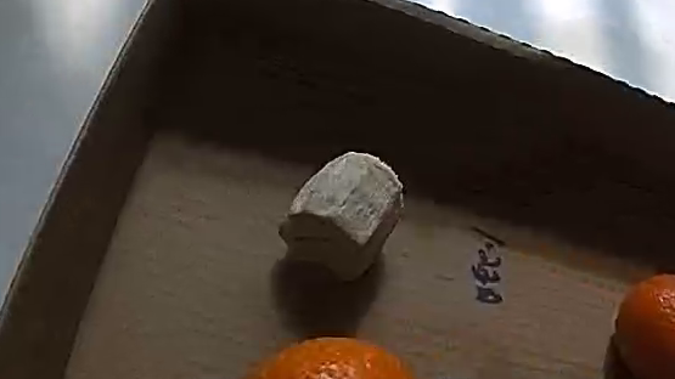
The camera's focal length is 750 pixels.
<question>Relative to the camera, what is the 3D location of the beige chunk? Give three values in cm along the axes x right, y down, z forward.</question>
<answer>(0.2, 0.2, 17.1)</answer>
